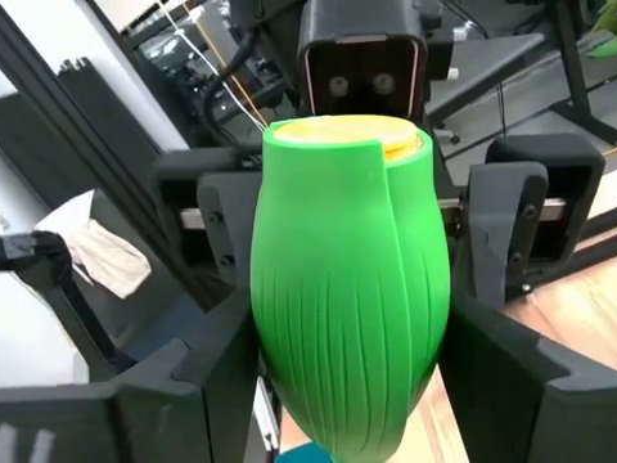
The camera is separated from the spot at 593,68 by 2.75 m.
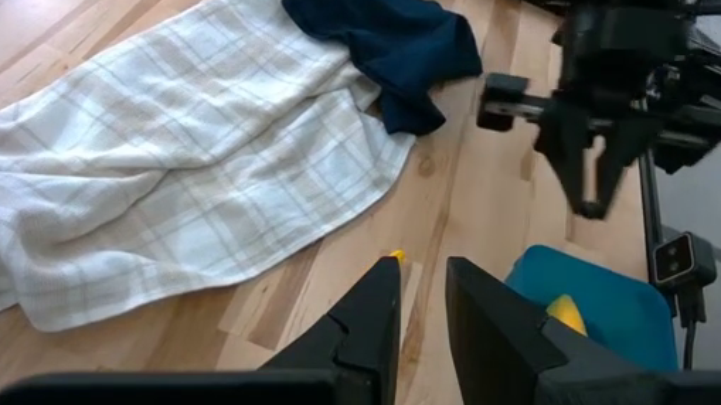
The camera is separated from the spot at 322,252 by 0.38 m.
